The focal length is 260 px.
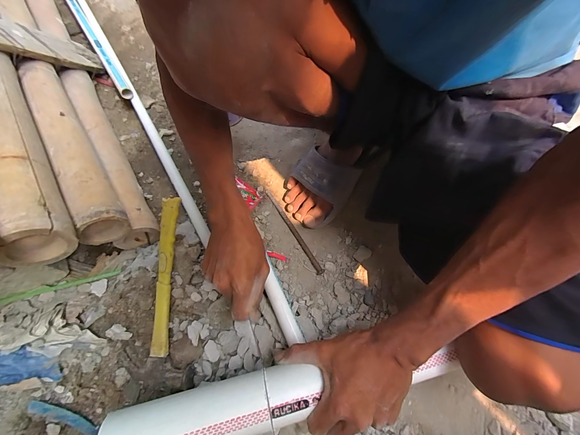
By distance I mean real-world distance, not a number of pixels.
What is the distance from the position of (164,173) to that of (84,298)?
271 millimetres

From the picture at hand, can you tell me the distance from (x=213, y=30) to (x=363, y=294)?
1.350 feet

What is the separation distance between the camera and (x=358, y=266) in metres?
0.456

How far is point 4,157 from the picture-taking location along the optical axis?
31.4 cm

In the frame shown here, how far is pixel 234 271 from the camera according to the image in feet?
1.006

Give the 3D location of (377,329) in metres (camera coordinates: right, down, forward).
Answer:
(0.095, 0.121, 0.279)

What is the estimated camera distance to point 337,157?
471mm

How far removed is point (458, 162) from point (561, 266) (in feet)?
0.513

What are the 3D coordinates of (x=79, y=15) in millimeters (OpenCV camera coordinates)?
(-623, -597, 759)

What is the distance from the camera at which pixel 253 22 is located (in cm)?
14.7

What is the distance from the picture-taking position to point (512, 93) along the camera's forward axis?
27.5 cm

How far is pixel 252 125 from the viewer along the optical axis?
0.601 metres

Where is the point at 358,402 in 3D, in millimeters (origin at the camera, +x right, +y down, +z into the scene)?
(68, 184, 256)

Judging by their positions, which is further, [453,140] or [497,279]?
[453,140]

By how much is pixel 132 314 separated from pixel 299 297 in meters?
0.262

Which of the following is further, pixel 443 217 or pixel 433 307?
pixel 443 217

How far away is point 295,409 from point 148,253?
13.72 inches

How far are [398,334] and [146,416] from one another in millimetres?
274

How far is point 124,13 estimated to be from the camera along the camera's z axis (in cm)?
82.8

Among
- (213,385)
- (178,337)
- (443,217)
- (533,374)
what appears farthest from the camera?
(178,337)

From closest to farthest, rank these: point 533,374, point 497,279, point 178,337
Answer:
point 497,279
point 533,374
point 178,337

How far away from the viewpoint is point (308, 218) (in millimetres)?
484

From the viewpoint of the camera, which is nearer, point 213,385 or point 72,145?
point 213,385
